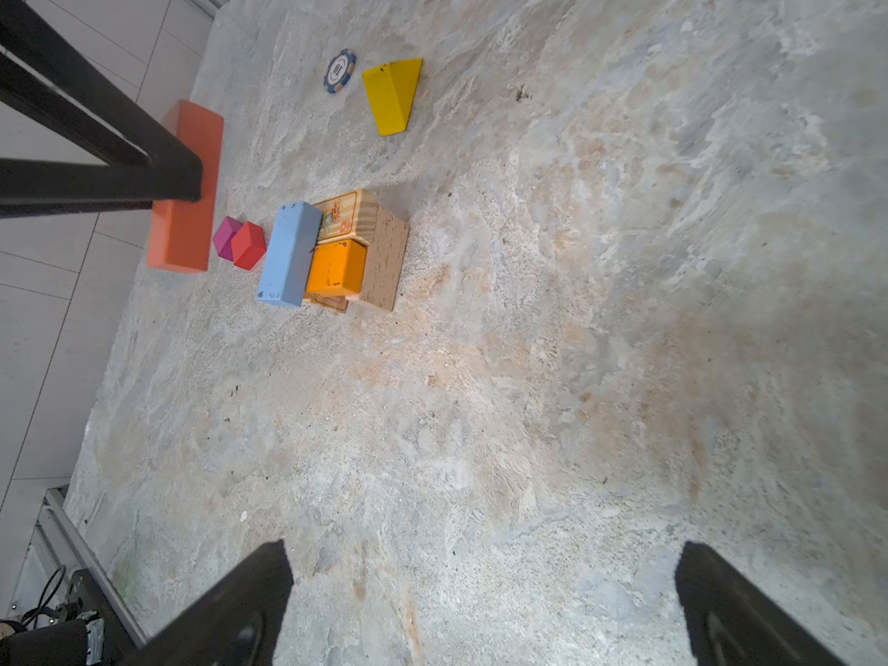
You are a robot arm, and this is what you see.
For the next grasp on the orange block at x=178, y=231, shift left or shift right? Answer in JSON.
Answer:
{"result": "left"}
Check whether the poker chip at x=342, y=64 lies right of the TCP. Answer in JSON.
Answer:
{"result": false}
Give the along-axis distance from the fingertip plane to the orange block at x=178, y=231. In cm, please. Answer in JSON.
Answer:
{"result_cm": 9.5}
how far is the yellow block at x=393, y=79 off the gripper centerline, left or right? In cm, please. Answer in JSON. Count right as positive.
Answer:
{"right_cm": -5.9}
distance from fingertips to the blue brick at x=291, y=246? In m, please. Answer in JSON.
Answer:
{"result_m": 0.214}
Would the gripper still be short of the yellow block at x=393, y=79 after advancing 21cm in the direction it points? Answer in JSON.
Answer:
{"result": true}
